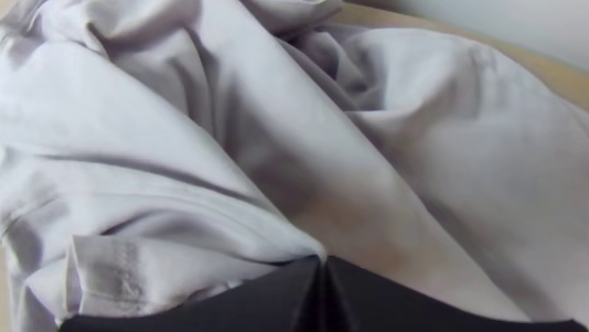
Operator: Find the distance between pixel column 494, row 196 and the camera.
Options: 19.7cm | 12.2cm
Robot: 19.7cm
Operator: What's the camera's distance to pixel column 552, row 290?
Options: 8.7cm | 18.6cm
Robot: 18.6cm
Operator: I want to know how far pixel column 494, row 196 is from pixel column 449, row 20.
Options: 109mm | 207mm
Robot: 207mm
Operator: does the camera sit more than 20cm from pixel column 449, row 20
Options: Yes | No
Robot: Yes
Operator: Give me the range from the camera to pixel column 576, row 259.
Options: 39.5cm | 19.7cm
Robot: 19.7cm
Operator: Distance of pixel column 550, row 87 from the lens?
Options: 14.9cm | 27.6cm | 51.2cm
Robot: 27.6cm
